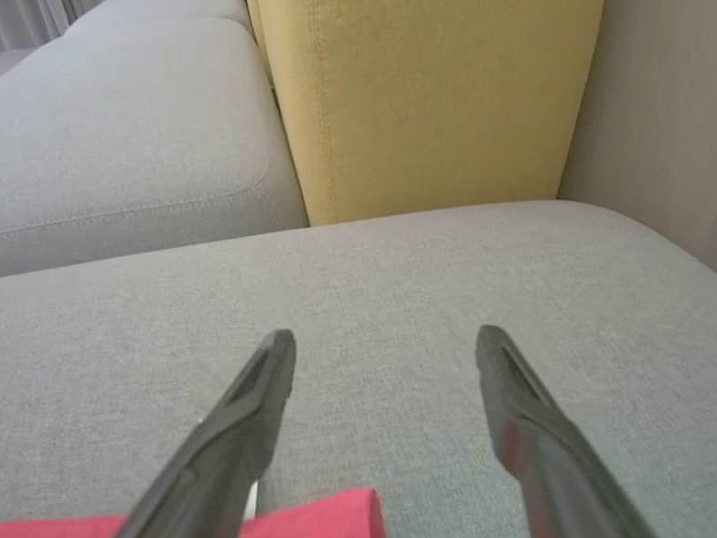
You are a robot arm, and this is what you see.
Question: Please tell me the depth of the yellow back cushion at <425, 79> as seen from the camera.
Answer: 0.430m

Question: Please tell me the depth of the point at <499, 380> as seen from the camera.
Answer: 0.089m

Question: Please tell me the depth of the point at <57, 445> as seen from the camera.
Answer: 0.213m

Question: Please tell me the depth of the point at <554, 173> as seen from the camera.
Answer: 0.530m

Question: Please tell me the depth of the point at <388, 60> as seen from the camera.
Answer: 0.417m

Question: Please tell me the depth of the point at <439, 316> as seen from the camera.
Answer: 0.280m

